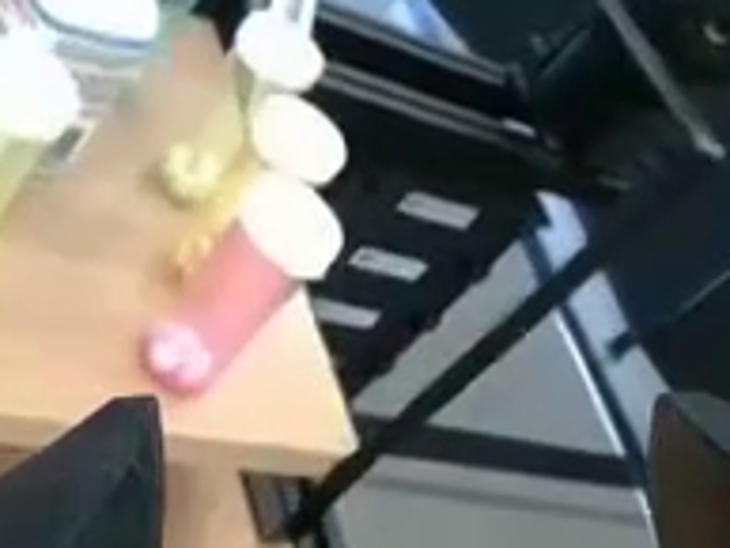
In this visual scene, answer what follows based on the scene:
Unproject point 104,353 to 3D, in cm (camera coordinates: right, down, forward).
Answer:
(-6.8, 2.0, 31.6)

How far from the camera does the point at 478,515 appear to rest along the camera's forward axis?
1.806m

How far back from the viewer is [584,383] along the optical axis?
224.9 cm

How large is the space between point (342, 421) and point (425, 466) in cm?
148.1

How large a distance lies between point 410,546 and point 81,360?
1414mm

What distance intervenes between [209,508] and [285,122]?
12.0cm

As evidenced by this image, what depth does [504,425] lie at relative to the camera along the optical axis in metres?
2.005

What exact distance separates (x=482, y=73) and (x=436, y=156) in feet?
0.238

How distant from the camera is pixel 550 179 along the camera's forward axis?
626 millimetres

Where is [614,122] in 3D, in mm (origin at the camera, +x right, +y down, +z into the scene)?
(124, -76, 623)

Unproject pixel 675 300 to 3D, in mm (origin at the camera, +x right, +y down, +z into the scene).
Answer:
(550, 46, 2230)

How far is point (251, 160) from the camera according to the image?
33.3 centimetres

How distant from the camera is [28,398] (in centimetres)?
29.2

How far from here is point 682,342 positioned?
2.216 m

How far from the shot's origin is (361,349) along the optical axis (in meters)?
0.683

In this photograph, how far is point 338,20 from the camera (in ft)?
1.905
